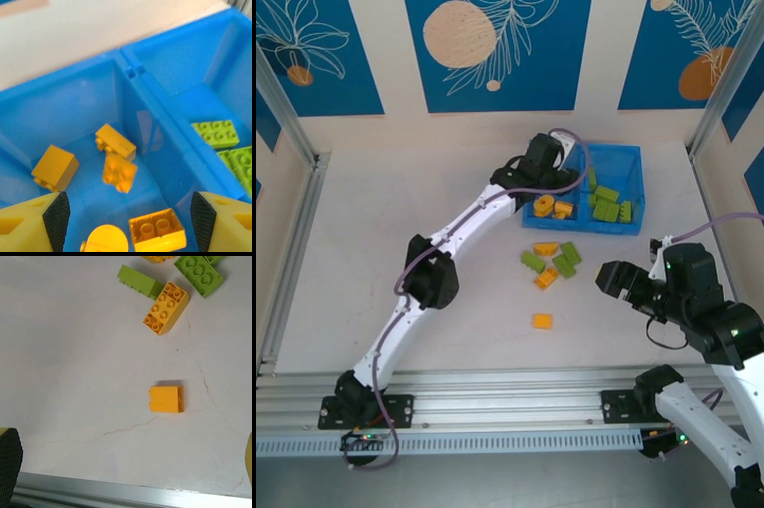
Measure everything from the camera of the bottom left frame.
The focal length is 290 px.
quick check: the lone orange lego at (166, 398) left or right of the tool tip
Hmm, right.
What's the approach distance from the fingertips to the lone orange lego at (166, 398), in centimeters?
The lone orange lego at (166, 398) is 20.7 cm ahead.
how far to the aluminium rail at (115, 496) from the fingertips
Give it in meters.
That's about 0.349 m.
